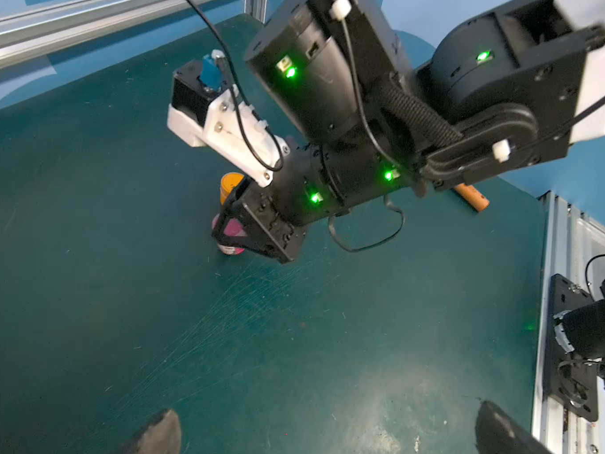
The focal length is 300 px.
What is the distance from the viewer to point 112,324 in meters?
0.28

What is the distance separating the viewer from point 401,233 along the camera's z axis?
16.57 inches

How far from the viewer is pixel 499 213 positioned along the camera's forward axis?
499 millimetres

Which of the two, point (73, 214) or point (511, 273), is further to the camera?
point (511, 273)

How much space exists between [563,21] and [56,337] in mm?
409

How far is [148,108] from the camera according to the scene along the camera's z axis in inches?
16.93

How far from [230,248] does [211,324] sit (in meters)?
0.08

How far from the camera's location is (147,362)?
0.890ft

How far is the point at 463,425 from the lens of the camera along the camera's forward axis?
0.984ft

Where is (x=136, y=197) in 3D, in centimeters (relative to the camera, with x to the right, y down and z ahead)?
(-18.7, -3.0, 35.5)

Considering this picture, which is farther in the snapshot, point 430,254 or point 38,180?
point 430,254

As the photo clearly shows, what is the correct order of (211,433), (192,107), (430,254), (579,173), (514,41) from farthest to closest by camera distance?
1. (579,173)
2. (430,254)
3. (211,433)
4. (192,107)
5. (514,41)

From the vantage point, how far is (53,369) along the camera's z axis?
0.26m

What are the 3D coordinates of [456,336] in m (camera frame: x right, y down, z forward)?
(0.194, 0.130, 0.353)

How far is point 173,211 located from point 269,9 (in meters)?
0.49

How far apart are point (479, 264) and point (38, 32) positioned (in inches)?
23.92

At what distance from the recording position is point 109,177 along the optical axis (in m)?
0.36

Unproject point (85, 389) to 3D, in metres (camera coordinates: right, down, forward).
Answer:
(-0.178, 0.125, 0.252)

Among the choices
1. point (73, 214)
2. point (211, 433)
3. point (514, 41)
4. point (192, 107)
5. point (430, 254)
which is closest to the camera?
point (514, 41)

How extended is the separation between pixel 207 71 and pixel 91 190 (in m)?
0.22

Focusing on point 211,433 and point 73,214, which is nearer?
point 211,433

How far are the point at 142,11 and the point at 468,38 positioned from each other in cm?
43.7

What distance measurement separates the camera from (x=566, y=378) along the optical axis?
1.131ft
